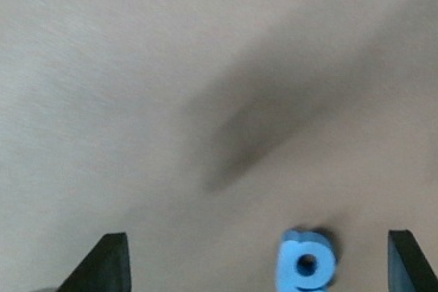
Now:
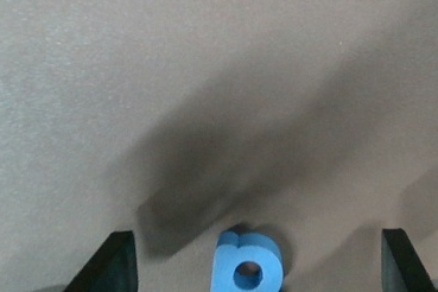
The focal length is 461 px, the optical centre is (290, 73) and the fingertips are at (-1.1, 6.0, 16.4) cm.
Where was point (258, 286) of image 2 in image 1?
[314, 273]
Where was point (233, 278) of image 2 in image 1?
[294, 267]
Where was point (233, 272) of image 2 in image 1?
[294, 263]
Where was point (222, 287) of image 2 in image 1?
[286, 275]
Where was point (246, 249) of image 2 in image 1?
[305, 244]
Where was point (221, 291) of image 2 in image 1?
[285, 277]
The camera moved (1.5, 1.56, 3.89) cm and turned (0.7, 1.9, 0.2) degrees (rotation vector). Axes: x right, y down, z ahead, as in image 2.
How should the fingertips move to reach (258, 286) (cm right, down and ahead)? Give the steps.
Same point in image 1: (314, 273)
Lens distortion: small
With the camera's turn undone = (314, 273) rotated by (-0.7, -1.9, -0.2) degrees = (299, 279)
Shift in x = 299 − 258 = 41 px
Pixels from centre = 299 − 290 = 9 px
Depth = (focal length × move right − pixels from centre × move ahead) ÷ shift = (461 × 1.5 − 9 × 3.89) ÷ 41 = (691.5 − 35.01) ÷ 41 = 656.49 ÷ 41 = 16.0 cm
Right of the camera = (x − centre x) × depth ÷ focal length = (258 − 290) × 16.0 ÷ 461 = -1.1 cm
Down from the camera = (y − centre y) × depth ÷ focal length = (286 − 73) × 16.0 ÷ 461 = 7.4 cm
From the fingertips = (right, down, depth) − fingertips = (-1.1, 7.4, 16.0) − (-1.1, 6.0, 16.4) = (0.0, 1.4, -0.4) cm
Would closing now pinch that exact spot? maybe
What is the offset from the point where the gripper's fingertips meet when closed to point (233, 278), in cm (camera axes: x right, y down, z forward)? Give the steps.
Same point in image 1: (294, 267)
Lens distortion: small
With the camera's turn undone = (294, 267) rotated by (-0.7, -1.9, -0.2) degrees = (279, 274)
Shift in x = 279 − 233 = 46 px
Pixels from centre = 279 − 290 = -11 px
Depth = (focal length × move right − pixels from centre × move ahead) ÷ shift = (461 × 1.5 − (-11) × 3.89) ÷ 46 = (691.5 − (-42.79)) ÷ 46 = 734.29 ÷ 46 = 16.0 cm
Right of the camera = (x − centre x) × depth ÷ focal length = (233 − 290) × 16.0 ÷ 461 = -2.0 cm
Down from the camera = (y − centre y) × depth ÷ focal length = (278 − 73) × 16.0 ÷ 461 = 7.1 cm
From the fingertips = (right, down, depth) − fingertips = (-2.0, 7.1, 16.0) − (-1.1, 6.0, 16.4) = (-0.9, 1.1, -0.4) cm
Would closing now pinch that exact spot? maybe
